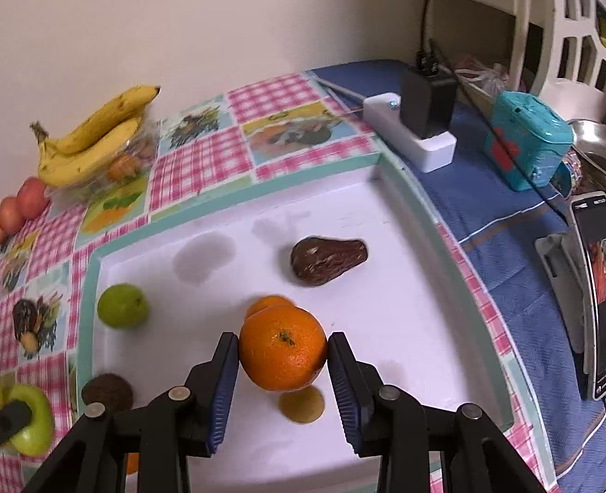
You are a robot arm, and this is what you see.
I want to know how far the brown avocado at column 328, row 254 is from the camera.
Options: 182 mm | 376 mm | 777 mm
182 mm
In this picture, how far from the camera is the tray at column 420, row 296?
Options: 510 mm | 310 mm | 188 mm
188 mm
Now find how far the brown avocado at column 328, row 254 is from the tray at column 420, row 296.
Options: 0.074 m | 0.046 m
0.074 m
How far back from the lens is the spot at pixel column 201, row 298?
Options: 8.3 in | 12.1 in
8.3 in
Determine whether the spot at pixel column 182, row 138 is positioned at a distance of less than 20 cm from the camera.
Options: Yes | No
No
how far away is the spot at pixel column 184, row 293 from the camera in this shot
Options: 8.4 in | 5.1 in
8.4 in
